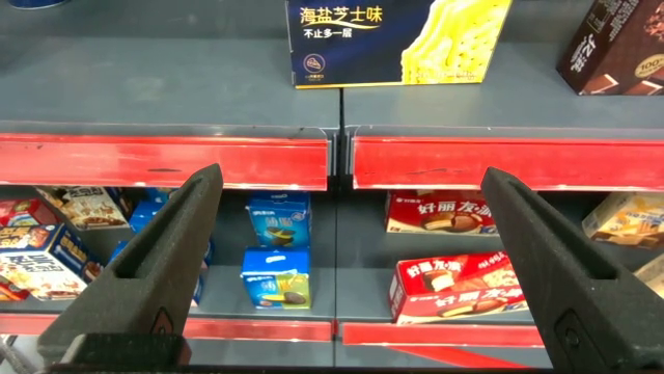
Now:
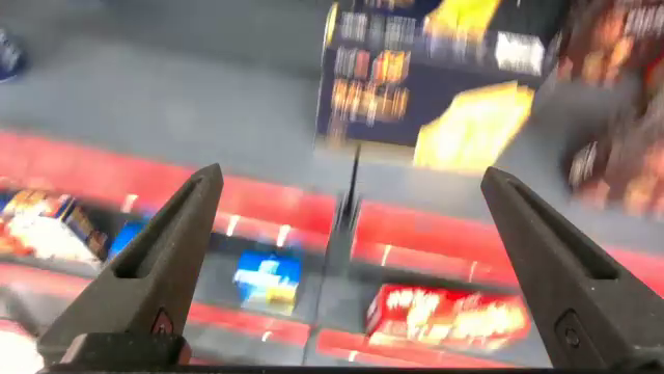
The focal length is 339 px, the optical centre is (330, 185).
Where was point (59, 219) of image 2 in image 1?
[48, 251]
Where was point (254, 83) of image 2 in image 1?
[223, 53]
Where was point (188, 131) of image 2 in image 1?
[158, 103]
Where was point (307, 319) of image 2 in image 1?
[327, 314]
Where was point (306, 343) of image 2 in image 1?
[332, 343]
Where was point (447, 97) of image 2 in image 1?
[423, 3]
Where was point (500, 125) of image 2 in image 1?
[486, 27]
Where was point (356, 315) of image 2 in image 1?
[377, 300]
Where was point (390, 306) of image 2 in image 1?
[411, 281]
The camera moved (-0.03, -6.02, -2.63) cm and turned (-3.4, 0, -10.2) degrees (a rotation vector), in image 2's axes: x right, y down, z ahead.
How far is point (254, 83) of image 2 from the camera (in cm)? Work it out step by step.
Same point in image 1: (223, 53)
Lens distortion: small
Corrected for the turn = (223, 53) rotated by (3.4, 0, 10.2) degrees = (248, 12)
Parallax in y = 12 - 83 = -71 px
Pixels from centre = 12 - 185 = -173 px
Depth = (focal length * move down - pixels from centre * move ahead) / parallax = (339 * (-6.02) - (-173) * (-2.63)) / (-71) = (-2040.78 - 454.99) / (-71) = -2495.77 / (-71) = 35.2 cm
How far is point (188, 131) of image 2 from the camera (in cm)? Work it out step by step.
Same point in image 1: (158, 103)
Lens distortion: small
Corrected for the turn = (158, 103) rotated by (3.4, 0, 10.2) degrees = (174, 52)
Parallax in y = 52 - 131 = -79 px
Pixels from centre = 52 - 185 = -133 px
Depth = (focal length * move down - pixels from centre * move ahead) / parallax = (339 * (-6.02) - (-133) * (-2.63)) / (-79) = (-2040.78 - 349.79) / (-79) = -2390.57 / (-79) = 30.3 cm
